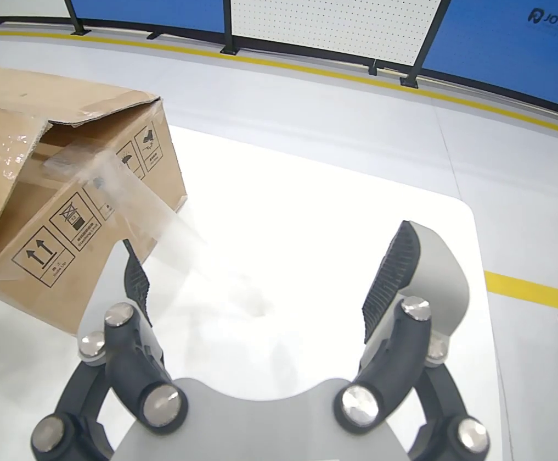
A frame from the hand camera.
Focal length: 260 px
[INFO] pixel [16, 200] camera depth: 193 millimeters
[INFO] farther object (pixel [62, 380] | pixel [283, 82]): pixel [283, 82]
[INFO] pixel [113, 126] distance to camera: 252 millimeters
